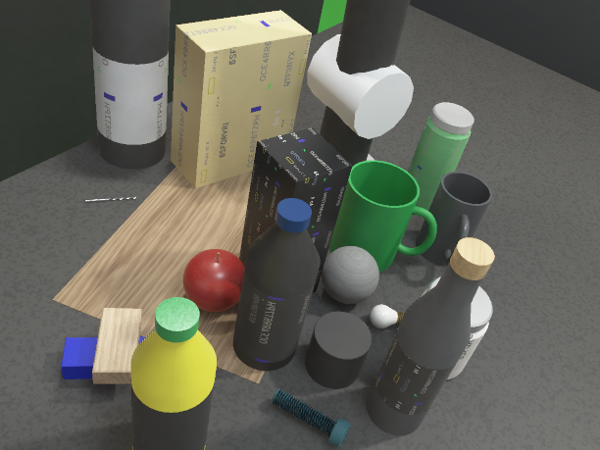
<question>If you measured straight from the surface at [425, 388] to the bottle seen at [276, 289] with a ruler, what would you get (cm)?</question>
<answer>The bottle seen at [276, 289] lies at a distance from the surface at [425, 388] of about 16.0 cm.</answer>
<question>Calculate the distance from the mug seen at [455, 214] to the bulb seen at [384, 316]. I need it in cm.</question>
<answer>Straight-line distance, the mug seen at [455, 214] to the bulb seen at [384, 316]: 15.8 cm.</answer>
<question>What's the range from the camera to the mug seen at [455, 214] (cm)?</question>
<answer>The distance from the camera to the mug seen at [455, 214] is 73.7 cm.</answer>
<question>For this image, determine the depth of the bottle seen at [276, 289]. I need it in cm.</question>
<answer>Looking through the camera, the bottle seen at [276, 289] is about 54.7 cm away.</answer>
